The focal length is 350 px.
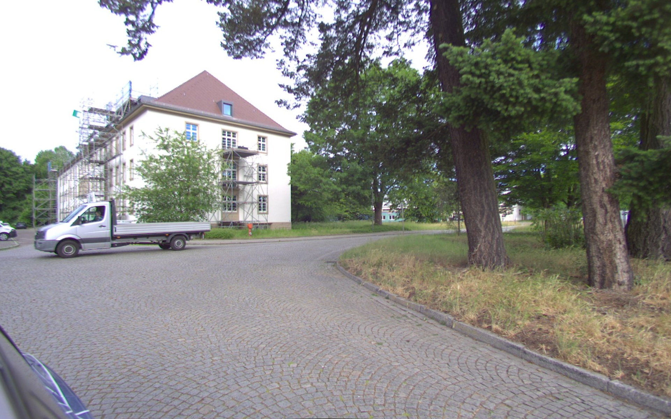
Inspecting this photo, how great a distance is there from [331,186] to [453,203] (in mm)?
11454

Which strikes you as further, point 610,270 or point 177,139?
point 177,139

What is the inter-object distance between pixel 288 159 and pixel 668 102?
39643 mm

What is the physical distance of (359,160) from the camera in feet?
124

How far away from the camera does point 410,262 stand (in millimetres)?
8734

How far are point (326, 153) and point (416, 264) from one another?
28111 millimetres

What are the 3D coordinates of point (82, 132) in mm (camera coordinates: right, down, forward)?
(-29366, -8719, 41260)

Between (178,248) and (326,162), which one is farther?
(326,162)

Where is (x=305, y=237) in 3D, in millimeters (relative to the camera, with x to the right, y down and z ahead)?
(-2005, 2336, 28605)

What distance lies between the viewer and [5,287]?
26.5 feet

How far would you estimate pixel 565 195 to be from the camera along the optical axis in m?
19.7

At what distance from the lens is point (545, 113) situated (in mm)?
4770

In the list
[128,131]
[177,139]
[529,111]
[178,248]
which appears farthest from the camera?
[128,131]

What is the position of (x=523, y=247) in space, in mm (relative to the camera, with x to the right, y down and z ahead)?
(4455, 874, 8036)

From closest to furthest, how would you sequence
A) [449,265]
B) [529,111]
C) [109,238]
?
[529,111], [449,265], [109,238]

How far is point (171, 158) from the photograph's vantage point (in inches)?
1119

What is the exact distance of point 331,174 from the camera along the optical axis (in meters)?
38.3

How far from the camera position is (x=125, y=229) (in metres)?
15.4

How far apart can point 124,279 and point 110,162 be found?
39.1m

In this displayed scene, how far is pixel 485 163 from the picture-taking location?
21.9ft

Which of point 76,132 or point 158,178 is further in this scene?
point 76,132

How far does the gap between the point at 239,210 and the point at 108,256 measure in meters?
23.9

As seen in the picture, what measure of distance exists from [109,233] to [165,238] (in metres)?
2.54
